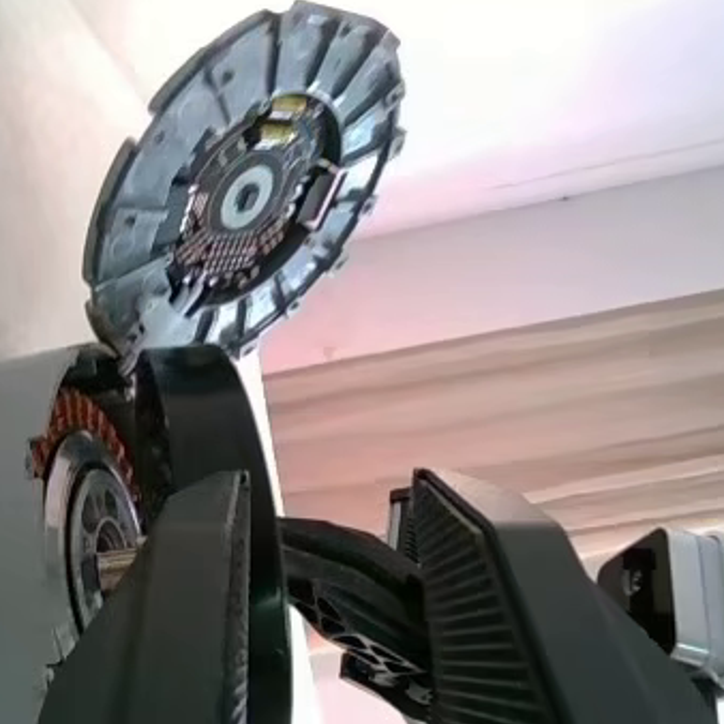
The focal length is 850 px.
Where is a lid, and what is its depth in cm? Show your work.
Pixel: (234, 202)
Edges: (148, 348), (343, 10)
Span in the image = √((343 - 148)² + (348 - 10)²) = 390 px
Real span ≈ 7.8 cm
Depth = focal length · real span / span in the image = 850 · 7.8 / 390 = 17.0 cm
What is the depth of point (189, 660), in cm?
6.6
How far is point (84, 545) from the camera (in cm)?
15.3
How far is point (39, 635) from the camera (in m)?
0.128
